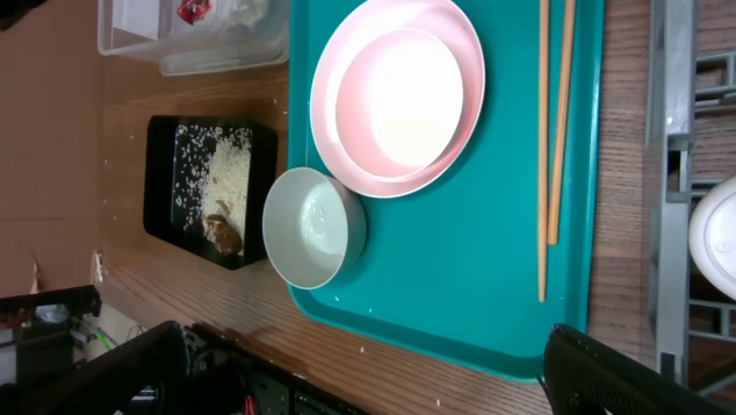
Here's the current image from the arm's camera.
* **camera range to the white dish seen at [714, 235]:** 151 mm
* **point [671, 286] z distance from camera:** 163 mm
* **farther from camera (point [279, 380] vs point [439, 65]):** point [279, 380]
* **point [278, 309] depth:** 469 mm
